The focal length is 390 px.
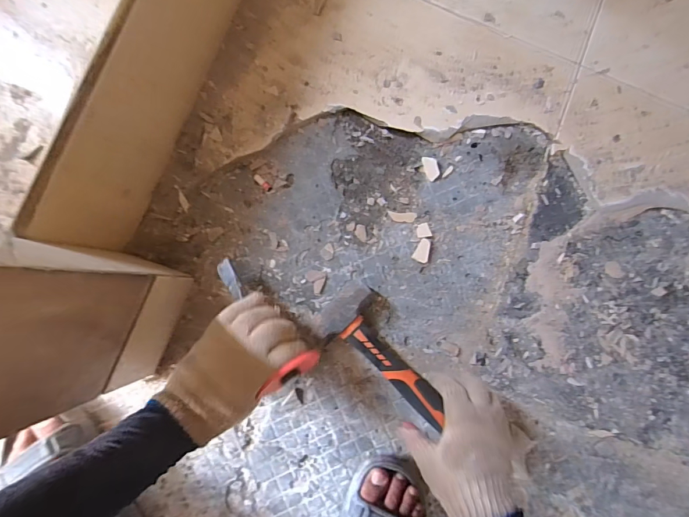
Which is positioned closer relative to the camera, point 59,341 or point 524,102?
point 59,341

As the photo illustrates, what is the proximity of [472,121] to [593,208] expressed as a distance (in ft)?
0.721

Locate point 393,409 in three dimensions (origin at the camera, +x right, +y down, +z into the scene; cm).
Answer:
(6.9, 20.7, 53.5)

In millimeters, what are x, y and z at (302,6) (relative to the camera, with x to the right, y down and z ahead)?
(-58, -364, 574)

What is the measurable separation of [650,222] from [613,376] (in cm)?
23.5

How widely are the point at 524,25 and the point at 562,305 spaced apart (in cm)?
42.1

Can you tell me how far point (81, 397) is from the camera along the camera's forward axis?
39.5 centimetres

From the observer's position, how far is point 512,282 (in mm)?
544

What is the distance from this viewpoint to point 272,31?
22.46 inches

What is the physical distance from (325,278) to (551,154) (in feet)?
1.252

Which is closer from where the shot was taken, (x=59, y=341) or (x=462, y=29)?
(x=59, y=341)

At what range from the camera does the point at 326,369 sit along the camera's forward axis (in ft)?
1.773

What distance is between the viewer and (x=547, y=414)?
0.528 m

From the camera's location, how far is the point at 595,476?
51.9cm

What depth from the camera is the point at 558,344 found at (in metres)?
0.527

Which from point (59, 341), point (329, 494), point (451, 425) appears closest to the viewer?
point (59, 341)

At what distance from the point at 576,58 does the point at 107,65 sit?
0.608 metres

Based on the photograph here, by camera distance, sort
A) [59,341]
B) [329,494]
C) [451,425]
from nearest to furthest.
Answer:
[59,341] < [451,425] < [329,494]

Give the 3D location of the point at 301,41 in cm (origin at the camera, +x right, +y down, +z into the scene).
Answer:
(-5.9, -31.0, 57.0)

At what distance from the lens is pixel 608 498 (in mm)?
518

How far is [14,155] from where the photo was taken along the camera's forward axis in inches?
15.22

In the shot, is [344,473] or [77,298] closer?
[77,298]

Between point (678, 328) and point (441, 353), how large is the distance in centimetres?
36.3
